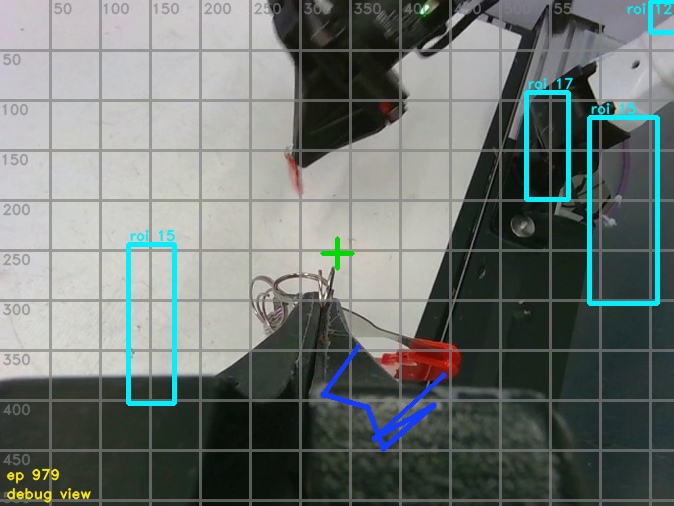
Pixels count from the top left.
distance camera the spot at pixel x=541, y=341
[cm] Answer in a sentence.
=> The camera depth at the spot at pixel x=541, y=341 is 46.0 centimeters.
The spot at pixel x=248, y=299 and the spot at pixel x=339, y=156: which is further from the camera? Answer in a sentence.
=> Of the two, the spot at pixel x=248, y=299 and the spot at pixel x=339, y=156, the farther is the spot at pixel x=339, y=156.
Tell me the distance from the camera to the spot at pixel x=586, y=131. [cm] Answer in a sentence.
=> The picture puts the spot at pixel x=586, y=131 at a depth of 40.0 centimeters.
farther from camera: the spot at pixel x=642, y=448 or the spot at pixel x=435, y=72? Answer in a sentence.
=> In this photo, of the spot at pixel x=642, y=448 and the spot at pixel x=435, y=72, the more distant one is the spot at pixel x=435, y=72.
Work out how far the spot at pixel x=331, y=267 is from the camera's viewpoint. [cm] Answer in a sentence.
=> From the lens, the spot at pixel x=331, y=267 is about 47.2 centimeters away.
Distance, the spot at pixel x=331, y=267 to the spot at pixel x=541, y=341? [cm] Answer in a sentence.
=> The Euclidean distance from the spot at pixel x=331, y=267 to the spot at pixel x=541, y=341 measures 25.0 centimeters.
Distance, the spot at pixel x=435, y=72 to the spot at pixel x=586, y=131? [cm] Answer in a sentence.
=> The 3D distance between the spot at pixel x=435, y=72 and the spot at pixel x=586, y=131 comes to 25.2 centimeters.
